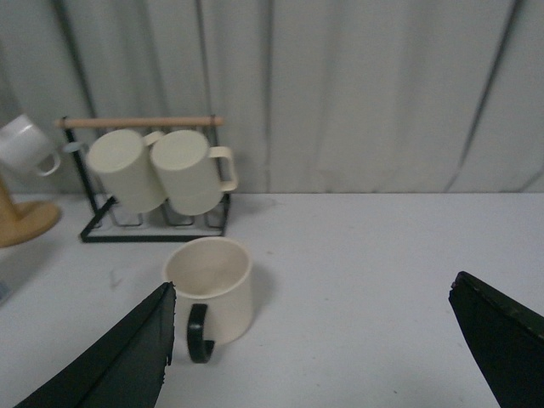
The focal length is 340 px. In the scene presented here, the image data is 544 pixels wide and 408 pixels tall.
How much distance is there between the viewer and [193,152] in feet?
1.432

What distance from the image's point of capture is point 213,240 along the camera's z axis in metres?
0.397

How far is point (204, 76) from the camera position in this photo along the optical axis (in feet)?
1.660

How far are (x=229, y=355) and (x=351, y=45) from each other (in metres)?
0.439

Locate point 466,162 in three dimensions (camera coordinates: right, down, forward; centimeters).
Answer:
(34.4, -8.1, 59.6)

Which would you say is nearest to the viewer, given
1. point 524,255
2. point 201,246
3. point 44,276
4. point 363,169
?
point 201,246

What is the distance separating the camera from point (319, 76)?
50.5 centimetres

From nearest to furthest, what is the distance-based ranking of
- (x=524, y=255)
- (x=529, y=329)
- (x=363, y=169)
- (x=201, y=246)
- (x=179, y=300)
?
(x=529, y=329)
(x=179, y=300)
(x=201, y=246)
(x=524, y=255)
(x=363, y=169)

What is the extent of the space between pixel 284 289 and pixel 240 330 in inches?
3.56

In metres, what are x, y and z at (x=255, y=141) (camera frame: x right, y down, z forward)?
(-0.029, -0.114, 0.581)

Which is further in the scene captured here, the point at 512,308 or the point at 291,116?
the point at 291,116

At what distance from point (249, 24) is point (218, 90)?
10.5cm

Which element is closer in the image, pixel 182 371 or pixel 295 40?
pixel 182 371

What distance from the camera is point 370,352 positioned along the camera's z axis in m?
0.369

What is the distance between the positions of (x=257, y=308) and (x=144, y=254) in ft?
0.664

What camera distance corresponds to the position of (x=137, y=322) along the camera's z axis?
0.263ft

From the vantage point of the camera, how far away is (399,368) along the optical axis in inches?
13.87

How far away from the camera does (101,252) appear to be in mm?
515

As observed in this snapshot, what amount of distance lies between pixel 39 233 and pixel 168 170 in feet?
0.987

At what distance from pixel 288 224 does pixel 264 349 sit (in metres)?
0.240

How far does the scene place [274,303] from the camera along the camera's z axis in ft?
1.411

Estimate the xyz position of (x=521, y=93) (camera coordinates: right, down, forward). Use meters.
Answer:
(0.377, -0.174, 0.507)

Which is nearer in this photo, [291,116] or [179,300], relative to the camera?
[179,300]
